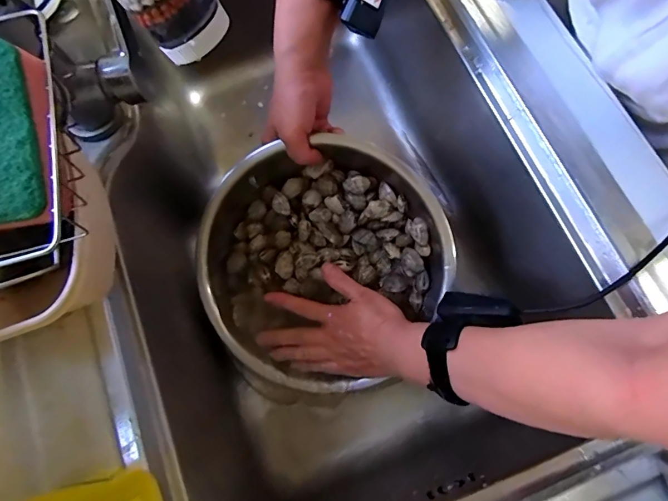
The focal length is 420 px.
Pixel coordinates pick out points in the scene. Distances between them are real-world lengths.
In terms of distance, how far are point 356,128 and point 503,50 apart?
17.88 inches

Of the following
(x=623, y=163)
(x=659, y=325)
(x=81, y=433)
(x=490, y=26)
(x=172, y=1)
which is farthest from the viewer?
(x=490, y=26)

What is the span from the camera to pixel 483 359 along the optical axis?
306 millimetres

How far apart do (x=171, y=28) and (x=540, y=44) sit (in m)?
0.39

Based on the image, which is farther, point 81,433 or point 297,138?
point 297,138

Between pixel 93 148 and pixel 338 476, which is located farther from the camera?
pixel 338 476

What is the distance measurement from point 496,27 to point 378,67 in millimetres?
209

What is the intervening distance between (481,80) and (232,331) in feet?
1.24

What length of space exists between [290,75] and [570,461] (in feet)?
1.31

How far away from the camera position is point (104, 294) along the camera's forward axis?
1.154 feet

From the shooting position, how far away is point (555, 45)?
423 millimetres

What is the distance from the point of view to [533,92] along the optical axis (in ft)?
1.43

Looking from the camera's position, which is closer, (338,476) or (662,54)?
(662,54)

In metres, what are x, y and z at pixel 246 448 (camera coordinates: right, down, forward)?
(-0.103, 0.233, 0.490)

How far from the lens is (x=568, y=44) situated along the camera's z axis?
42.0cm

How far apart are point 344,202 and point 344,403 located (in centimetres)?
25.2

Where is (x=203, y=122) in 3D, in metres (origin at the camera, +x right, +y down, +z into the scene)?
(-0.199, -0.195, 0.634)

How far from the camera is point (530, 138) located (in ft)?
1.26

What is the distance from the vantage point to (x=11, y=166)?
251 millimetres

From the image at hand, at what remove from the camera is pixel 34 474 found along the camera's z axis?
309 millimetres

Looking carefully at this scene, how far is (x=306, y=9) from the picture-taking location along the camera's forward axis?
36.5cm

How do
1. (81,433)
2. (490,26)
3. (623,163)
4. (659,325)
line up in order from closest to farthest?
(659,325)
(81,433)
(623,163)
(490,26)

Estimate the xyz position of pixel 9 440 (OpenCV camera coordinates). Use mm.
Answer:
(-245, 144, 314)
